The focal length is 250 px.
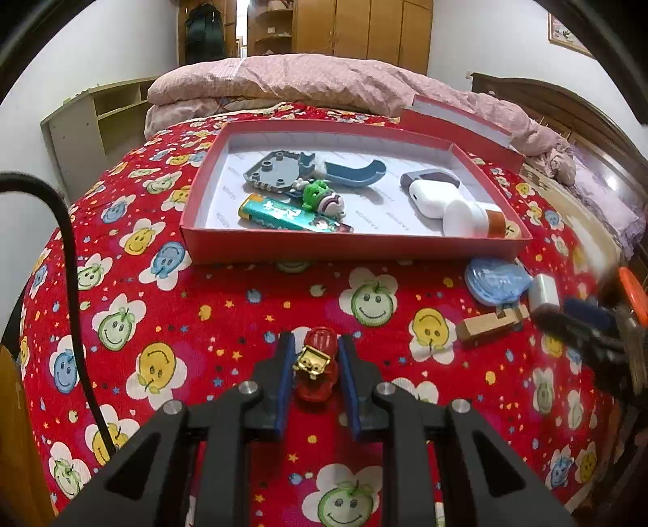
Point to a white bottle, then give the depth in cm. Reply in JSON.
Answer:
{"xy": [470, 217], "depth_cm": 15.4}

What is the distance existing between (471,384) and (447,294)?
0.064m

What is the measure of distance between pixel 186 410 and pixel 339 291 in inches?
4.21

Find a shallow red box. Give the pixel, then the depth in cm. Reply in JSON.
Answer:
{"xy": [344, 247], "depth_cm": 14.3}

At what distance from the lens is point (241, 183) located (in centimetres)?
20.3

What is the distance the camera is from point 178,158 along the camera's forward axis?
0.820 feet

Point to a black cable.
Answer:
[72,283]

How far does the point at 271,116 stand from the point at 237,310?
0.471 m

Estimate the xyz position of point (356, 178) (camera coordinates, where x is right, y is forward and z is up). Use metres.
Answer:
(0.037, 0.205, 0.086)

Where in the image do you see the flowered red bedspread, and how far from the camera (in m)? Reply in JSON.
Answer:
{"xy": [243, 307], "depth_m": 0.136}

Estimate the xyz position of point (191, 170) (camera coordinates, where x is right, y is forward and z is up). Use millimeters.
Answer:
(-125, 215, 108)

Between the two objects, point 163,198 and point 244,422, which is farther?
point 163,198

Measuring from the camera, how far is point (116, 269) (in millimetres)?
142

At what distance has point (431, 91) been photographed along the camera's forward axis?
621 mm

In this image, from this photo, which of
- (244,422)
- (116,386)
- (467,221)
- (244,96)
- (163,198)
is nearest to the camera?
(244,422)

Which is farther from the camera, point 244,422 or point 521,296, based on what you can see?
point 521,296

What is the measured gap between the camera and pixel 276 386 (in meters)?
0.082

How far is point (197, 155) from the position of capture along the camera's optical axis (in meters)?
0.236

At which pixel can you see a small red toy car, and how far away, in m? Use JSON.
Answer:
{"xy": [317, 365], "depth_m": 0.106}

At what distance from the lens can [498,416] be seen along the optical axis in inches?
4.02

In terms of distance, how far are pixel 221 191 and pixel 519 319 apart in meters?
0.264

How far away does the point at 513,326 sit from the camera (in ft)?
0.470
